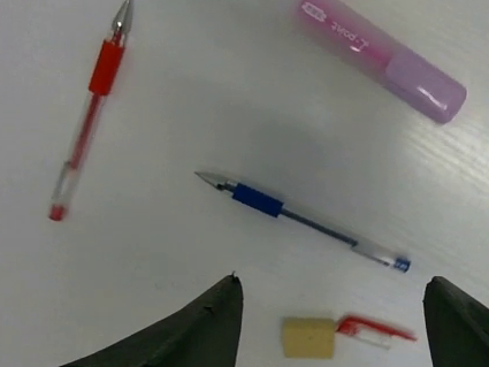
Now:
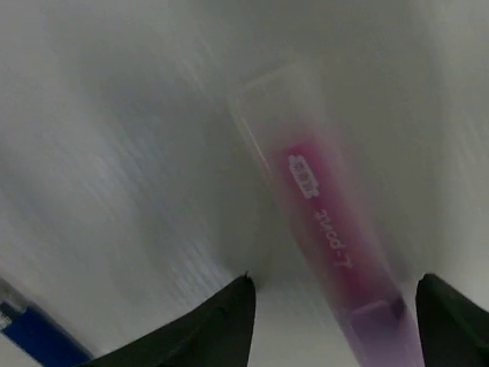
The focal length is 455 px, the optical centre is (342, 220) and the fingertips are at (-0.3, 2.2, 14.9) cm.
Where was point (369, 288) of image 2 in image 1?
[388, 50]
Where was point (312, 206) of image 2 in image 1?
[327, 23]
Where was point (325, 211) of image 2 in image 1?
[335, 22]
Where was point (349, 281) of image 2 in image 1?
[371, 53]
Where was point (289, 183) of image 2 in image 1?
[307, 19]
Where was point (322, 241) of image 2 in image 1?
[342, 40]
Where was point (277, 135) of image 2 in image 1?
out of view
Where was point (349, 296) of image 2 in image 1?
[376, 60]
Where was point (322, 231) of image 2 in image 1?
[340, 34]
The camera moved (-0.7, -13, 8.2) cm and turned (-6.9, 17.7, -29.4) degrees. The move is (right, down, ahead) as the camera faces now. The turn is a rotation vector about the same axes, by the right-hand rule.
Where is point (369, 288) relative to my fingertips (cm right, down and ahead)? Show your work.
Same point in image 1: (388, 50)
Lens distortion: small
With the camera's turn undone = (388, 50) rotated by (6.9, -17.7, 29.4) degrees = (347, 0)
Parallax in y = 0 − 288 = -288 px
Pixels from centre = 0 − 220 = -220 px
Depth = (focal length × move down − pixels from centre × move ahead) / parallax = (455 × (-13) − (-220) × 8.2) / (-288) = (-5915 − (-1804)) / (-288) = -4111 / (-288) = 14.3 cm
Right of the camera = (x − centre x) × depth / focal length = (369 − 342) × 14.3 / 455 = 0.8 cm
Down from the camera = (y − centre y) × depth / focal length = (288 − 220) × 14.3 / 455 = 2.1 cm
Offset = (right, down, depth) − fingertips = (0.8, 2.1, 14.3) − (-0.3, 2.2, 14.9) = (1.1, -0.1, -0.6) cm
Is that point where the fingertips would close? yes
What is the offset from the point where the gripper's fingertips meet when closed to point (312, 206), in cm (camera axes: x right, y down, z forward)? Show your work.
Same point in image 1: (327, 23)
Lens distortion: small
With the camera's turn undone = (327, 23) rotated by (6.9, -17.7, 29.4) degrees = (307, -67)
Parallax in y = -67 − 206 = -273 px
Pixels from centre = -67 − 220 = -287 px
Depth = (focal length × move down − pixels from centre × move ahead) / parallax = (455 × (-13) − (-287) × 8.2) / (-273) = (-5915 − (-2353.4)) / (-273) = -3561.6 / (-273) = 13.0 cm
Right of the camera = (x − centre x) × depth / focal length = (312 − 342) × 13.0 / 455 = -0.9 cm
Down from the camera = (y − centre y) × depth / focal length = (206 − 220) × 13.0 / 455 = -0.4 cm
Offset = (right, down, depth) − fingertips = (-0.9, -0.4, 13.0) − (-0.3, 2.2, 14.9) = (-0.6, -2.6, -1.9) cm
Is that point where the fingertips would close? no
